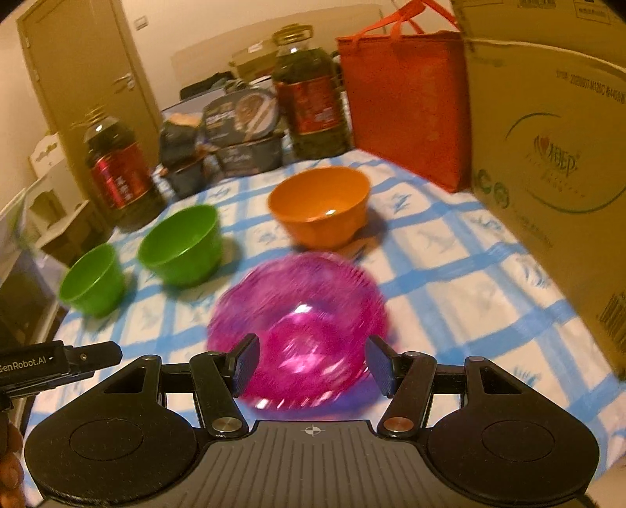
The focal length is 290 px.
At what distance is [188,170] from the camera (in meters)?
0.665

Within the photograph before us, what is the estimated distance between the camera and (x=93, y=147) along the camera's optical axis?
0.512m

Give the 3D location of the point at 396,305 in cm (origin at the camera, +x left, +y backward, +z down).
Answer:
(-9.9, -32.9, 4.1)

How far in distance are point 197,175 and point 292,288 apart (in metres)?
0.511

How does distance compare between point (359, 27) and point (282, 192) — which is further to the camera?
point (359, 27)

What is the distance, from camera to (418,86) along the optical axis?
1.312 feet

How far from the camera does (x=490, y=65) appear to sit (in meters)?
0.261

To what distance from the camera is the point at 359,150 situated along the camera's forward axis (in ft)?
2.245

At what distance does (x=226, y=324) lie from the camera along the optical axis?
317mm

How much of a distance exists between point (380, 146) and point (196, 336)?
1.751 feet

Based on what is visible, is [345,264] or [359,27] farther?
[359,27]

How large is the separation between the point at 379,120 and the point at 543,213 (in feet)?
1.304

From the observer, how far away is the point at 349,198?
44.6 cm

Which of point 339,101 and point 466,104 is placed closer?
point 466,104

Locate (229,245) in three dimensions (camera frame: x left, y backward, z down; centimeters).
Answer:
(14.4, -49.6, -4.3)

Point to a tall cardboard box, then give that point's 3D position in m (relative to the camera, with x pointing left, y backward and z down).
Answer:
[547,164], at (-0.273, -0.240, -0.122)

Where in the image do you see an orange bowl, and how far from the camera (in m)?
(321, 204), 0.471 m

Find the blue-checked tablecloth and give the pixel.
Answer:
(450, 281)

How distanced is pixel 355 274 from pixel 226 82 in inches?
51.08

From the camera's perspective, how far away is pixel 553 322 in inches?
9.68
